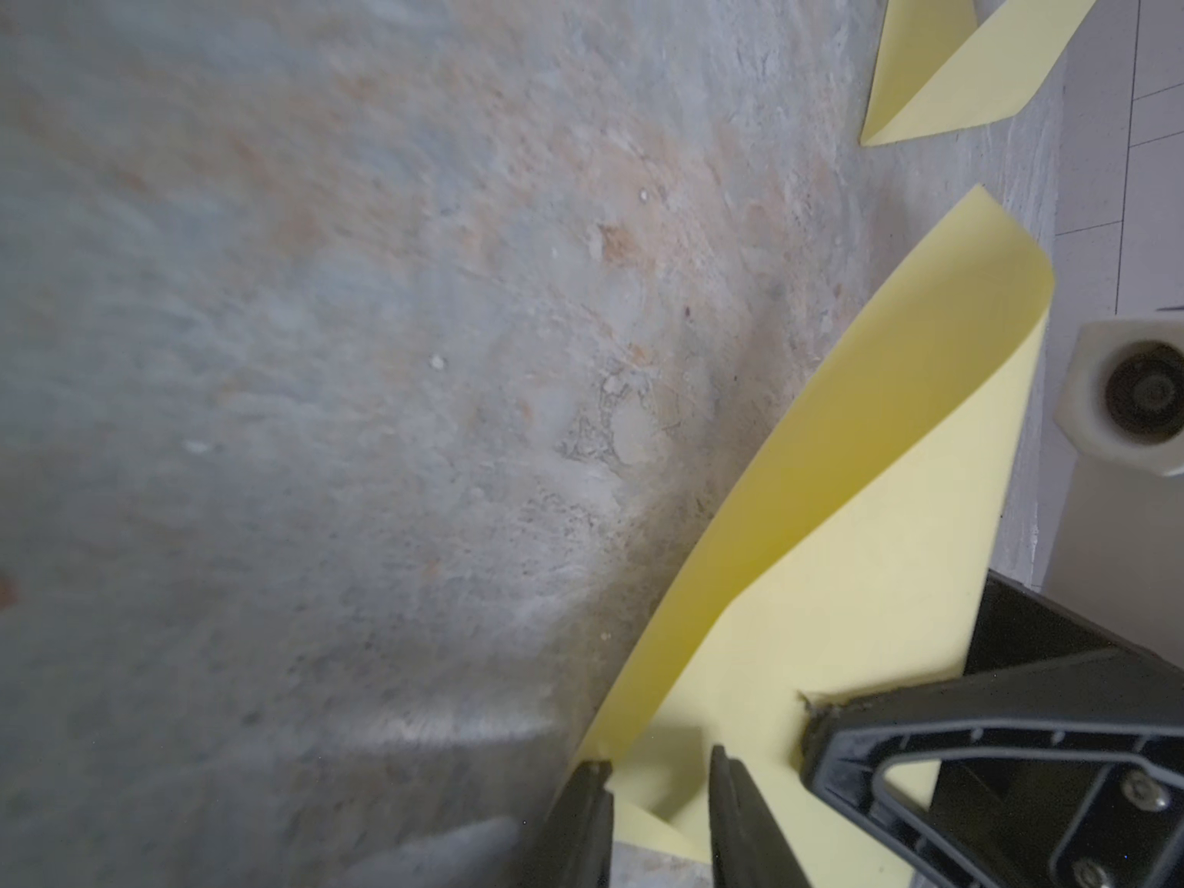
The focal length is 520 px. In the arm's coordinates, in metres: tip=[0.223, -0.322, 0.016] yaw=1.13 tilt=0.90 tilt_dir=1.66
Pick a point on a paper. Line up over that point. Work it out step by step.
Paper: pixel (864, 520)
Spot straight below the gripper: (665, 771)
Offset right in the image: about 0.032 m
Offset up in the image: about 0.043 m
Image right, in the arm's axes = (cos(yaw), sin(yaw)) = (cos(1.13), sin(1.13)) = (0.427, 0.904)
Image up, in the arm's axes = (-sin(yaw), cos(yaw)) = (-0.904, 0.427)
Move = offset right * image right + offset up * image up = 0.032 * (0.427, 0.904) + 0.043 * (-0.904, 0.427) = (-0.025, 0.047) m
Goal = tip + move = (0.223, -0.322) + (-0.025, 0.047) = (0.198, -0.275) m
Length of the move = sqrt((-0.025)^2 + 0.047^2) = 0.053 m
Lined up to begin with (within 0.02 m)? 0.053 >= 0.02, so no
